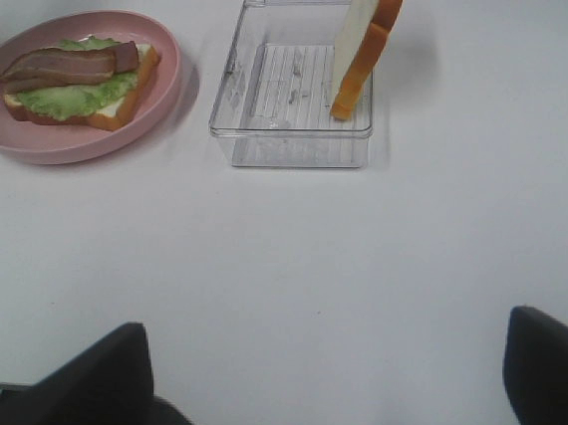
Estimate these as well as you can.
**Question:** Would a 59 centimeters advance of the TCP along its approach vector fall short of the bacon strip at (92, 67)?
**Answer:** No

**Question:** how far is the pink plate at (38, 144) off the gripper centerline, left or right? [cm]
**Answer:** I'd say 24.6 centimeters left.

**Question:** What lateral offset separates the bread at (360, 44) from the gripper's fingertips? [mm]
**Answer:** Estimate: 38 millimeters right.

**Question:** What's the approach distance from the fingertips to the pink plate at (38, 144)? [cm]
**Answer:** About 35.3 centimeters.

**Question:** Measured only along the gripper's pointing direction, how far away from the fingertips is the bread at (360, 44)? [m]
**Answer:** Around 0.311 meters to go.

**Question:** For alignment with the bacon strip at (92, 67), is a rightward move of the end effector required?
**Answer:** No

